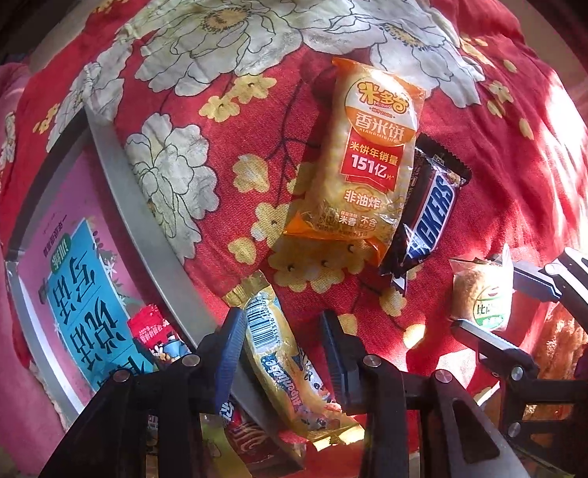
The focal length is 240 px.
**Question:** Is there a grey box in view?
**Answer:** Yes

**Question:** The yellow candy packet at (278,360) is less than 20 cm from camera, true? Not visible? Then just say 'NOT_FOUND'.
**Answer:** Yes

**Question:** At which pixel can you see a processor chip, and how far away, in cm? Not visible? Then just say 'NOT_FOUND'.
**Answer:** NOT_FOUND

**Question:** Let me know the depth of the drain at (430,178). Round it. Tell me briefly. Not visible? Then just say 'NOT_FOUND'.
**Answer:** NOT_FOUND

